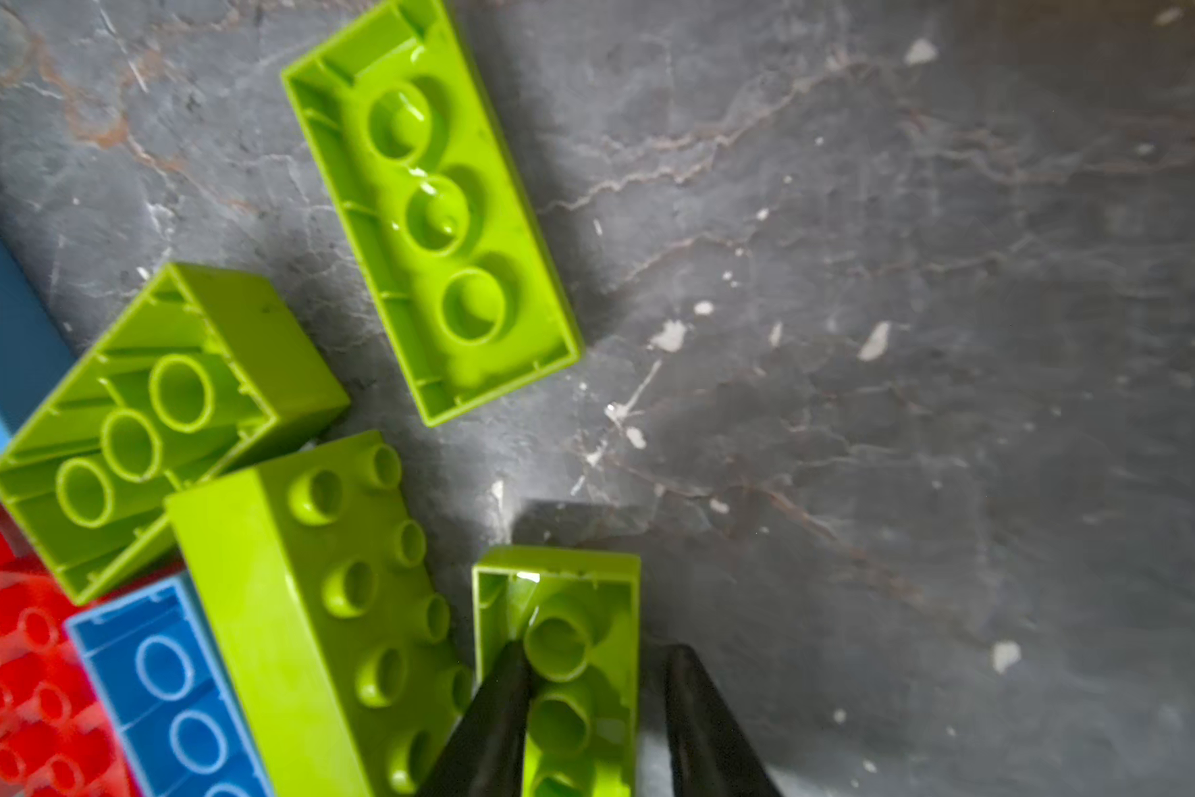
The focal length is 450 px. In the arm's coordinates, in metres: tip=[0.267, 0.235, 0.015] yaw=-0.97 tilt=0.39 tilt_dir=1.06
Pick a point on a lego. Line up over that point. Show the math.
Lego: pixel (383, 91)
Where the gripper would land: (598, 663)
Error right in the image ≈ -0.037 m
Error up in the image ≈ 0.104 m
Image right, in the arm's axes = (cos(yaw), sin(yaw)) = (cos(-0.97), sin(-0.97)) = (0.565, -0.825)
Image up, in the arm's axes = (-sin(yaw), cos(yaw)) = (0.825, 0.565)
Move = error right × image right + error up × image up = -0.037 × (0.565, -0.825) + 0.104 × (0.825, 0.565) = (0.065, 0.089) m
Target = tip + move = (0.267, 0.235) + (0.065, 0.089) = (0.332, 0.324) m
Length of the move = √(0.065² + 0.089²) = 0.110 m
Lined up already (within 0.02 m)? 0.110 ≥ 0.02, so no
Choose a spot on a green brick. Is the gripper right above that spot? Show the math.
Green brick: pixel (302, 544)
Where the gripper would land: (598, 663)
Error right in the image ≈ -0.045 m
Error up in the image ≈ 0.031 m
Image right, in the arm's axes = (cos(yaw), sin(yaw)) = (cos(-0.97), sin(-0.97)) = (0.565, -0.825)
Image up, in the arm's axes = (-sin(yaw), cos(yaw)) = (0.825, 0.565)
Move = error right × image right + error up × image up = -0.045 × (0.565, -0.825) + 0.031 × (0.825, 0.565) = (0.000, 0.055) m
Target = tip + move = (0.267, 0.235) + (0.000, 0.055) = (0.267, 0.290) m
Length of the move = √(0.000² + 0.055²) = 0.055 m
Lined up (within 0.02 m)? 0.055 ≥ 0.02, so no
